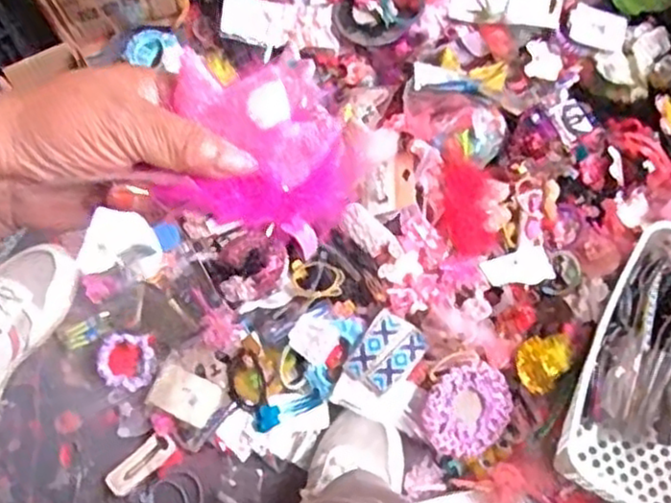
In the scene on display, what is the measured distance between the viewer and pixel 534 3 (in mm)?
851

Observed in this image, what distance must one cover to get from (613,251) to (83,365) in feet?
1.986

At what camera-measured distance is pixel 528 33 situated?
2.806 feet

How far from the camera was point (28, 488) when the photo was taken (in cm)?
73.5

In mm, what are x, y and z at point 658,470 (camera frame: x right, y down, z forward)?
(337, 229, 757)

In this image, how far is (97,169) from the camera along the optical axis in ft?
0.986

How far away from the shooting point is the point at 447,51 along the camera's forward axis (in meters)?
0.838

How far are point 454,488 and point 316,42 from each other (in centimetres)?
55.2

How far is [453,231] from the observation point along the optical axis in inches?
29.42

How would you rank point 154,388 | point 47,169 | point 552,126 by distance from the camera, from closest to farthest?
1. point 47,169
2. point 154,388
3. point 552,126

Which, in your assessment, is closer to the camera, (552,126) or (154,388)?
(154,388)

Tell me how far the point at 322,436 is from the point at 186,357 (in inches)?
6.47

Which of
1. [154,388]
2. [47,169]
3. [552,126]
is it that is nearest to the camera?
[47,169]

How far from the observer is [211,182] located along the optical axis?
30.9 centimetres

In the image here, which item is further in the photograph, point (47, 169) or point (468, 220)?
point (468, 220)

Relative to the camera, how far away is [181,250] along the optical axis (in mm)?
791

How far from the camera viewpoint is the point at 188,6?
0.903m

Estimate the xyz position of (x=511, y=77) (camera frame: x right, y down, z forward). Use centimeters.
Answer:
(20.9, -20.7, 85.6)

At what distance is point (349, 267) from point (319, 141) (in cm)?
44.1

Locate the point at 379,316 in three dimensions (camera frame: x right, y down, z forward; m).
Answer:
(0.046, 0.068, 0.746)

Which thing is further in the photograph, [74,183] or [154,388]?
[154,388]

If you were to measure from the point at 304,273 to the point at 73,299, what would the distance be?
260 mm

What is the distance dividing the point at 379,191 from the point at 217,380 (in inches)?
10.40
